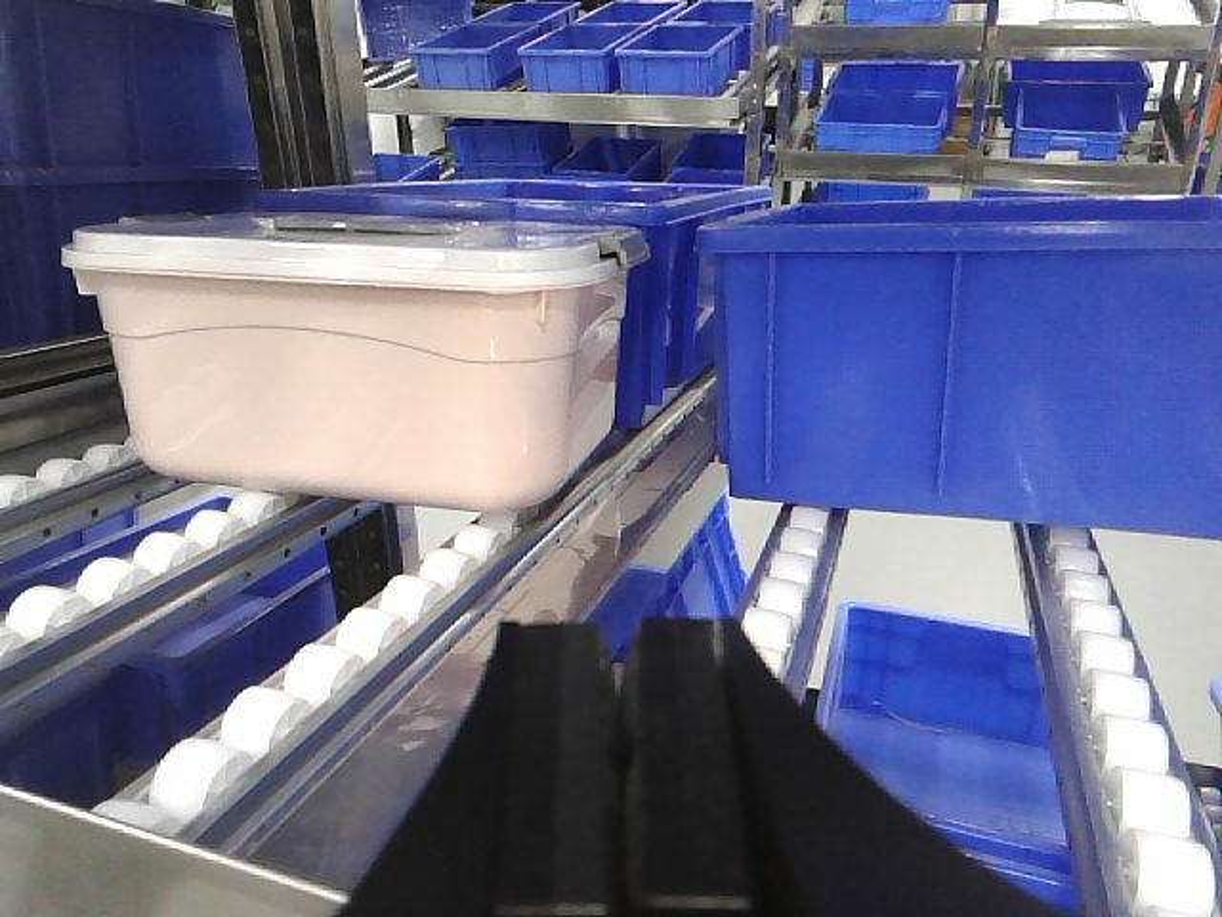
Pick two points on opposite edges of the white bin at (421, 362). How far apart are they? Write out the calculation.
Actual span ≈ 28.5 cm
Endpoints: (115, 350), (614, 371)
Span in pixels = √((614 - 115)² + (371 - 350)²) = 499 px
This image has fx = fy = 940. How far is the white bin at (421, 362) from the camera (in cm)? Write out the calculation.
Distance = focal length · actual span / span in pixels = 940 · 28.5 / 499 = 53.7 cm
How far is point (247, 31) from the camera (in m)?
0.879
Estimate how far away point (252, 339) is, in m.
0.509
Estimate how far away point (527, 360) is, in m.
0.494
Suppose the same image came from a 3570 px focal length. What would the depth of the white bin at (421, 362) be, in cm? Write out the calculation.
Distance = focal length · actual span / span in pixels = 3570 · 28.5 / 499 = 203.9 cm
